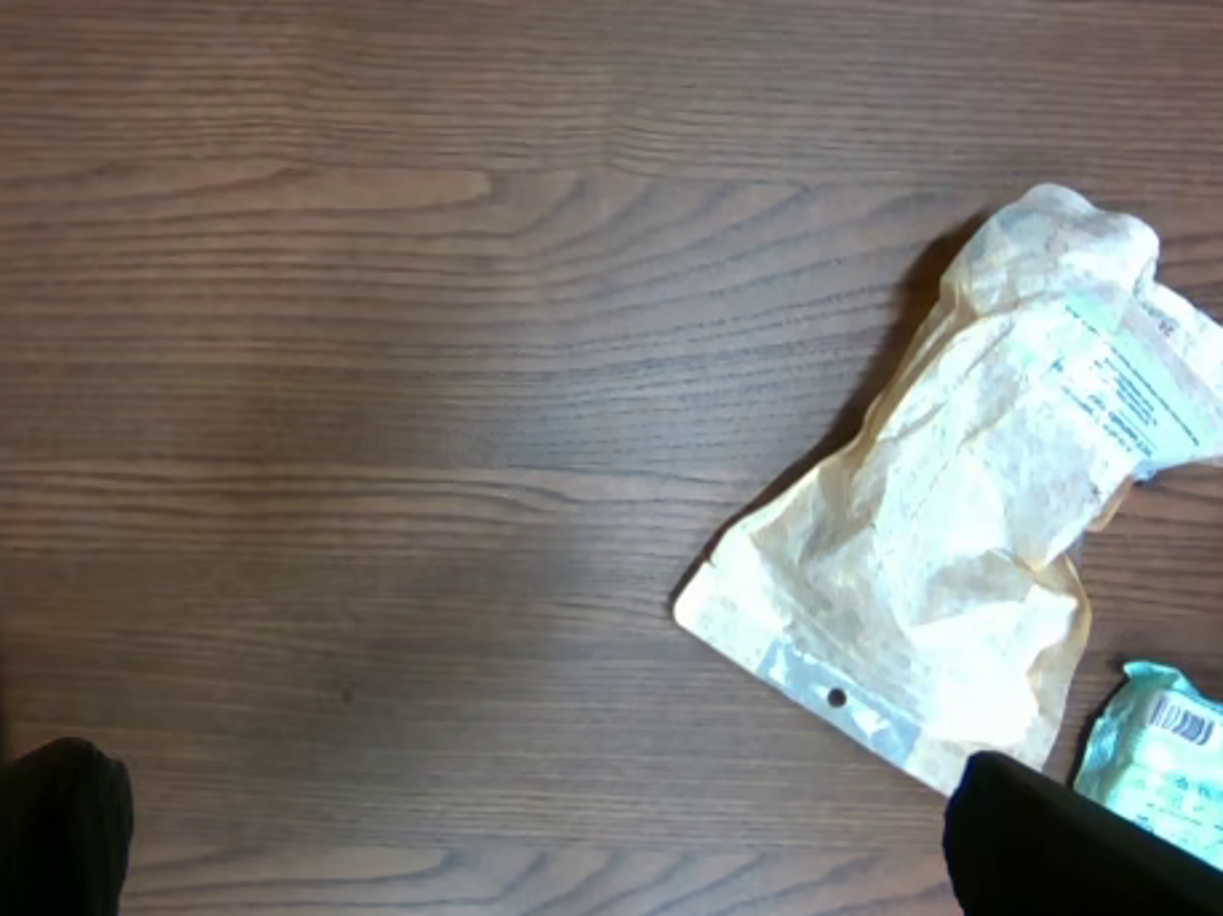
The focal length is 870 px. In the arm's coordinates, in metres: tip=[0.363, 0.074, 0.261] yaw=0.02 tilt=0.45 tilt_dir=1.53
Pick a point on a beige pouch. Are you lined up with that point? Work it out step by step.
Beige pouch: at (885, 591)
Going straight down, the gripper lands at: (507, 558)
Error right in the picture: about 0.145 m
Error up in the picture: about -0.008 m
Picture right, in the arm's axes = (cos(yaw), sin(yaw)) = (cos(0.02), sin(0.02)) = (1.000, 0.020)
Picture up, in the arm's axes = (-sin(yaw), cos(yaw)) = (-0.020, 1.000)
Move = error right * picture right + error up * picture up = 0.145 * (1.000, 0.020) + (-0.008) * (-0.020, 1.000) = (0.145, -0.005) m
Goal = tip + move = (0.363, 0.074) + (0.145, -0.005) = (0.508, 0.069) m
Length of the move = sqrt(0.145^2 + (-0.005)^2) = 0.145 m
Lined up (within 0.02 m)? 0.145 >= 0.02, so no
